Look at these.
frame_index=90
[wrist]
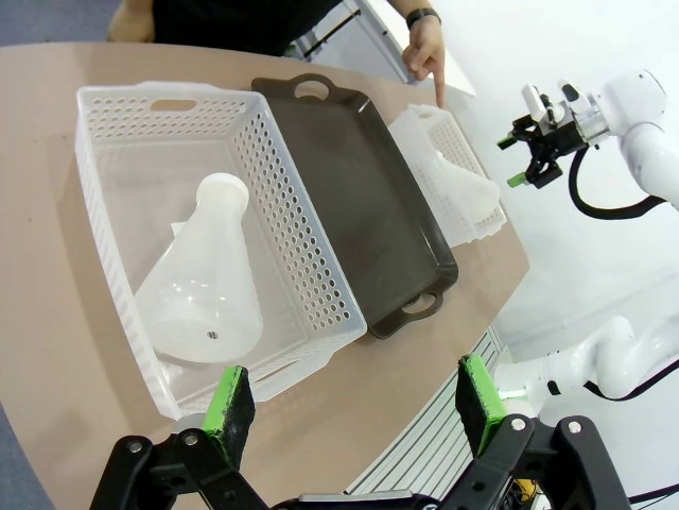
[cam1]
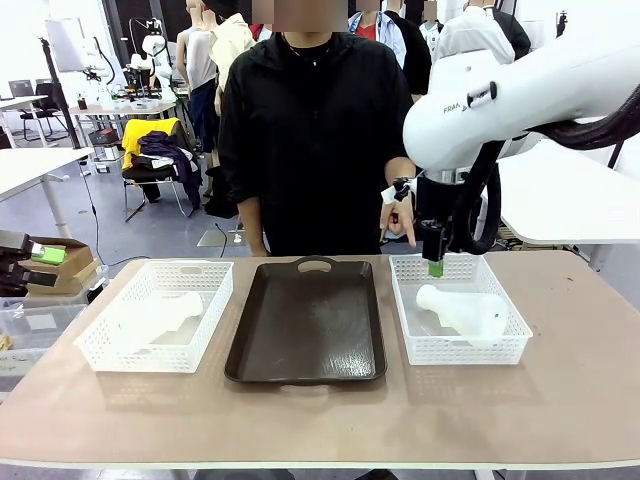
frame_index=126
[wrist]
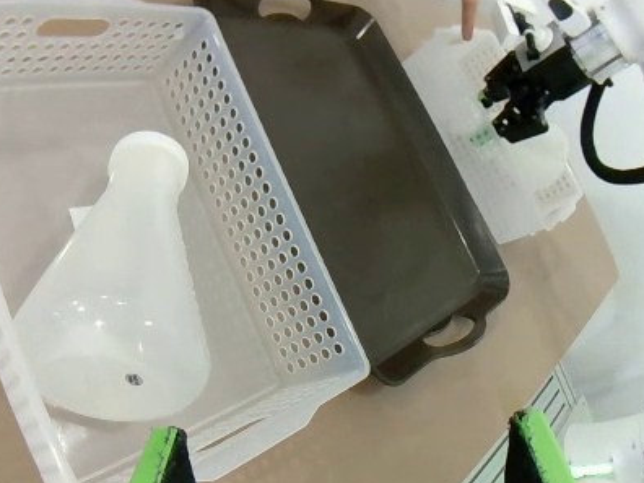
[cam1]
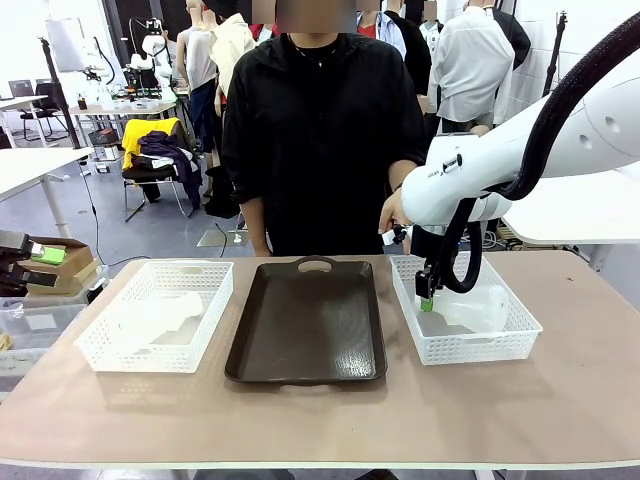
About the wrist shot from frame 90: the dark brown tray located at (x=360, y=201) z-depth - 57.5 centimetres.
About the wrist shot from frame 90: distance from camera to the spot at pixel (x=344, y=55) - 201.6 centimetres.
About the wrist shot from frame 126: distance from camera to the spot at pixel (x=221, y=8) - 52.8 centimetres.
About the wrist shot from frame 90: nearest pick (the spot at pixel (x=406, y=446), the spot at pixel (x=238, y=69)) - The spot at pixel (x=238, y=69).
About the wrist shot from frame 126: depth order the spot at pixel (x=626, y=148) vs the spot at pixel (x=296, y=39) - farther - The spot at pixel (x=626, y=148).
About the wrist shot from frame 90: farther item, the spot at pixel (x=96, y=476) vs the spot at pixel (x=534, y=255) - The spot at pixel (x=534, y=255).
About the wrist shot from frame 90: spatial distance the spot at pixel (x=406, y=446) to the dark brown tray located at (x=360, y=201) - 44.3 centimetres.
